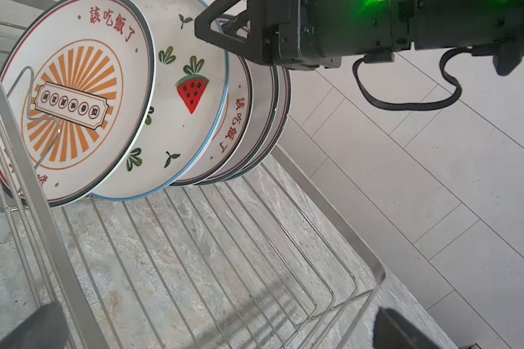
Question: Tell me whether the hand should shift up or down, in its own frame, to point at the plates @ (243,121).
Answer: down

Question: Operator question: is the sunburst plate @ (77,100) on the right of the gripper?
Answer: no

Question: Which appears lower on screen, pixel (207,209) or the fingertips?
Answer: the fingertips

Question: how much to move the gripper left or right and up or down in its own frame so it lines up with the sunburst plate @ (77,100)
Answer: 11.9 centimetres to the left; 2.1 centimetres down

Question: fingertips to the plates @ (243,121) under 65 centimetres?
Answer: yes

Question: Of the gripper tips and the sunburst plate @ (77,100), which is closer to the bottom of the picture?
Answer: the gripper tips

